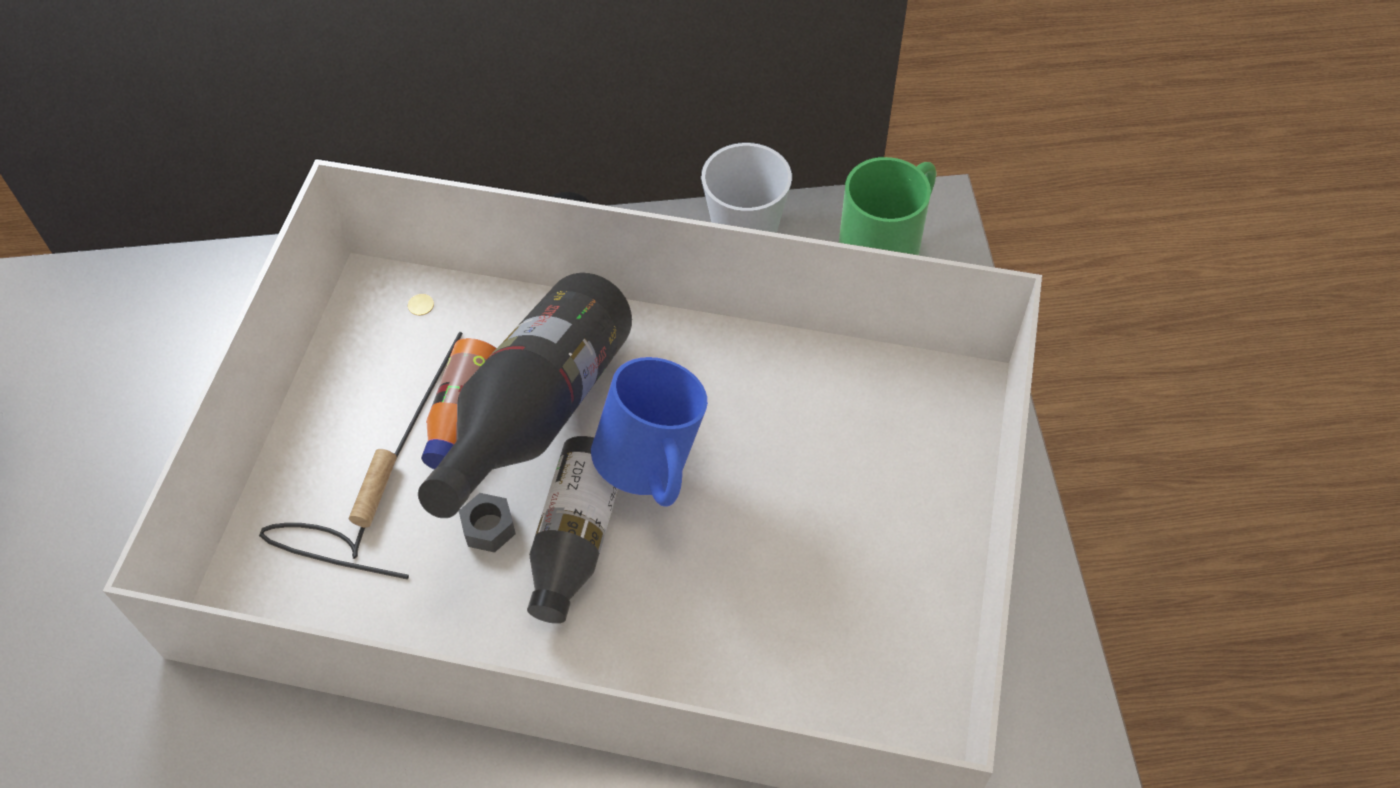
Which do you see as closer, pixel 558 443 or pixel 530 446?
pixel 530 446

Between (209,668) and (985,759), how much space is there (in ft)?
1.870

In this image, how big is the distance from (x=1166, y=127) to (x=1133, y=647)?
91.5 centimetres

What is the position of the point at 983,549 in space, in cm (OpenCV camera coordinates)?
(22.1, 12.1, 105.7)

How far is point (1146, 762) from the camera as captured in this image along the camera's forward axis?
162.4 centimetres

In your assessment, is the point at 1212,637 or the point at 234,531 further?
the point at 1212,637

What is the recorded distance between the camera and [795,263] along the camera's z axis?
1102 mm

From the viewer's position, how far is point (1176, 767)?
5.317 feet

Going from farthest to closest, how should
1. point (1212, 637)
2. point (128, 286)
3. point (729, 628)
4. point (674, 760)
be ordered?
point (1212, 637) > point (128, 286) > point (729, 628) > point (674, 760)

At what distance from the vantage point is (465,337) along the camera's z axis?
117.3 centimetres

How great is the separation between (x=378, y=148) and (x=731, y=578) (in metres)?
0.816

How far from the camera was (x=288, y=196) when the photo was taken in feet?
5.439

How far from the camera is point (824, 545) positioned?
3.480 ft

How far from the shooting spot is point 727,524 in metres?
1.072

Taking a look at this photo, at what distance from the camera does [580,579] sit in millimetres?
1012

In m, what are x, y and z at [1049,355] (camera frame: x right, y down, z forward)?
(0.502, -0.055, 1.947)

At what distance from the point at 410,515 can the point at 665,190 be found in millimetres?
757
